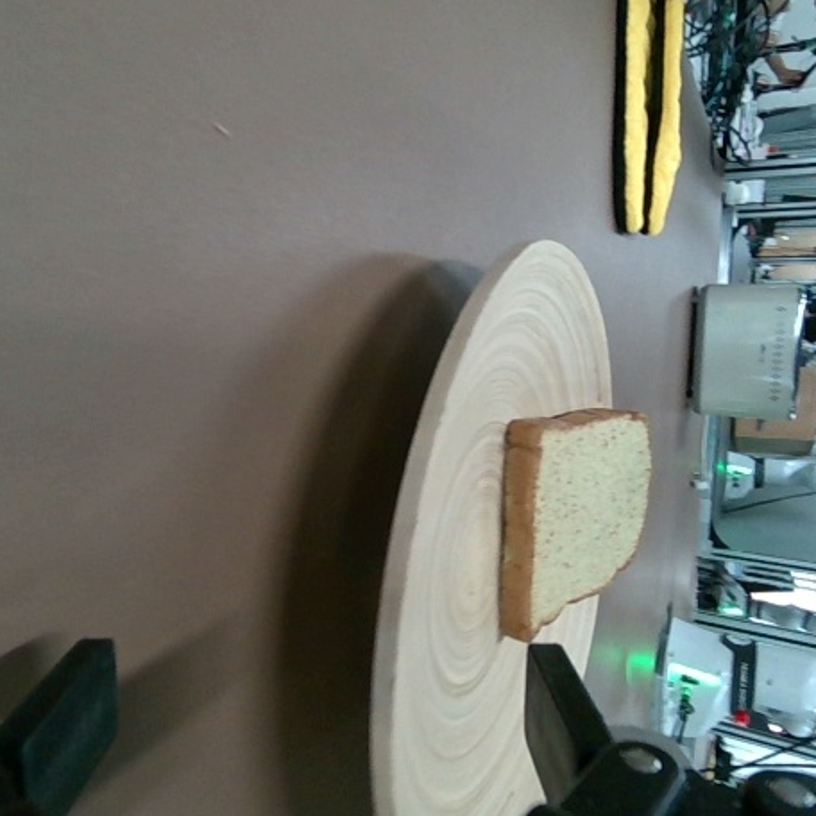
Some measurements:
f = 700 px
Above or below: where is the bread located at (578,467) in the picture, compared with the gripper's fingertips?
In the picture, the bread located at (578,467) is above the gripper's fingertips.
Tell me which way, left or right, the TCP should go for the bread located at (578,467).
Should be right.
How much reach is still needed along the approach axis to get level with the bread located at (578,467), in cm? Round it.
Still 21 cm.
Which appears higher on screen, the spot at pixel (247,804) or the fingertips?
In the camera image, the fingertips appear higher than the spot at pixel (247,804).
